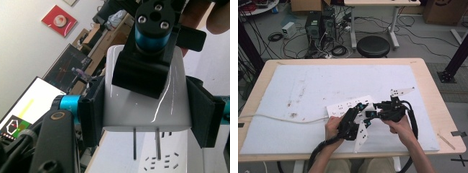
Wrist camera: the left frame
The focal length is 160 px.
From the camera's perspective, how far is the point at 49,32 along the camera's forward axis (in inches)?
126.62

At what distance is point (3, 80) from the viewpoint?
2.834m

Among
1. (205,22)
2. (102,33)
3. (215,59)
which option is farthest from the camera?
(102,33)

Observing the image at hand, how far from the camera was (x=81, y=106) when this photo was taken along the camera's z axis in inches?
2.84

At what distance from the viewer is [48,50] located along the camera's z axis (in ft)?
10.353

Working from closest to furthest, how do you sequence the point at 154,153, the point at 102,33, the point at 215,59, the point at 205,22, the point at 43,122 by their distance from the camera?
the point at 43,122 → the point at 154,153 → the point at 215,59 → the point at 205,22 → the point at 102,33

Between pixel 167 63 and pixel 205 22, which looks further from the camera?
pixel 205 22

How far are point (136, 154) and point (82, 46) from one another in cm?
304.5

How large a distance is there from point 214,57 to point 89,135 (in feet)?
0.904

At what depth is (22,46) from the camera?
301.3 cm

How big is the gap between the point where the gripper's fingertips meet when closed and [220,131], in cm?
13.7

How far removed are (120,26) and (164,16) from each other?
7.740 feet

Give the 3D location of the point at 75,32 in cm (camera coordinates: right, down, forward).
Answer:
(-82.1, -115.3, 340.2)

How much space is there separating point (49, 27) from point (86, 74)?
211.8 cm

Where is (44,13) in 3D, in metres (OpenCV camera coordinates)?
(-1.383, -1.452, 3.234)

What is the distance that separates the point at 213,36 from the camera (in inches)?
11.78

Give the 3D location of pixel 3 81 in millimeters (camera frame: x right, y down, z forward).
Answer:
(-1875, -79, 2831)

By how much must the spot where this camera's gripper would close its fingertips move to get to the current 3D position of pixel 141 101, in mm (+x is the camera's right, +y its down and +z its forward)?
(-5, 1, -20)

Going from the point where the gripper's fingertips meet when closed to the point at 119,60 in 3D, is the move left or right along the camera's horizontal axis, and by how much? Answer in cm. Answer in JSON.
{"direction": "left", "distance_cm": 1.8}

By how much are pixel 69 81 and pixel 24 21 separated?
81.29 inches

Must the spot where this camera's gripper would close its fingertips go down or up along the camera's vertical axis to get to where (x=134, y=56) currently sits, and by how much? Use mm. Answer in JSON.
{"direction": "up", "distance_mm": 23}

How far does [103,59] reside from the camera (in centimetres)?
285.0

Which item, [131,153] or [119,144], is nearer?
[131,153]

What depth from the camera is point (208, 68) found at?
26.1 cm

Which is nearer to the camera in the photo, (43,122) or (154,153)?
(43,122)

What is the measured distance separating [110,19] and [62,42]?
139.4 cm

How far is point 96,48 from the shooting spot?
2.851 meters
